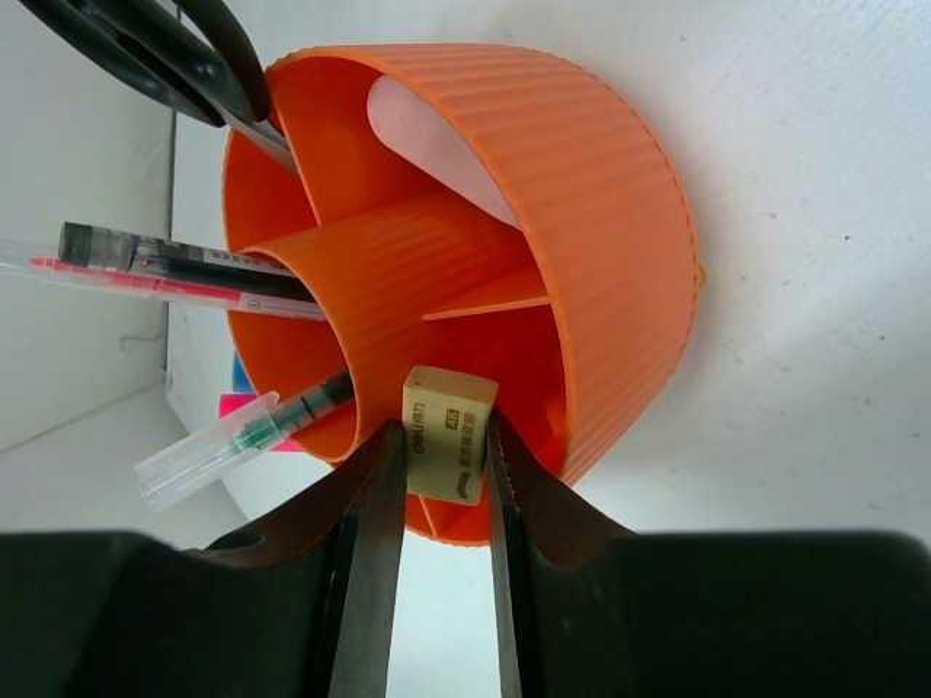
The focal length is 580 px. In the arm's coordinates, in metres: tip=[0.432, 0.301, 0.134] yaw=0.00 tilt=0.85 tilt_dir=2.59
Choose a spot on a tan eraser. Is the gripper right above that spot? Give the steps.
Tan eraser: at (444, 434)
Going straight down, the gripper lands at: (448, 427)
Offset right in the picture: about 0.007 m
Offset up in the picture: about 0.005 m
Picture right, in the arm's axes = (cos(yaw), sin(yaw)) = (cos(0.00), sin(0.00)) = (1.000, 0.000)
Picture up, in the arm's axes = (-sin(yaw), cos(yaw)) = (0.000, 1.000)
Move = offset right * picture right + offset up * picture up = 0.007 * (1.000, 0.000) + 0.005 * (0.000, 1.000) = (0.007, 0.005) m
New position = tip + move = (0.432, 0.301) + (0.007, 0.005) = (0.439, 0.306) m
Length of the move = sqrt(0.007^2 + 0.005^2) = 0.009 m
Lined up (within 0.02 m)? 0.009 < 0.02, so yes
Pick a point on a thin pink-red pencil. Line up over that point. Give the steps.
Thin pink-red pencil: at (192, 291)
Going straight down, the gripper lands at: (448, 427)
Offset right in the picture: about -0.053 m
Offset up in the picture: about 0.034 m
Picture right, in the arm's axes = (cos(yaw), sin(yaw)) = (cos(0.00), sin(0.00)) = (1.000, 0.000)
Picture up, in the arm's axes = (-sin(yaw), cos(yaw)) = (0.000, 1.000)
Move = offset right * picture right + offset up * picture up = -0.053 * (1.000, 0.000) + 0.034 * (0.000, 1.000) = (-0.053, 0.034) m
New position = tip + move = (0.432, 0.301) + (-0.053, 0.034) = (0.379, 0.335) m
Length of the move = sqrt((-0.053)^2 + 0.034^2) = 0.063 m
Lined up before moving (within 0.02 m)? 0.063 >= 0.02, so no
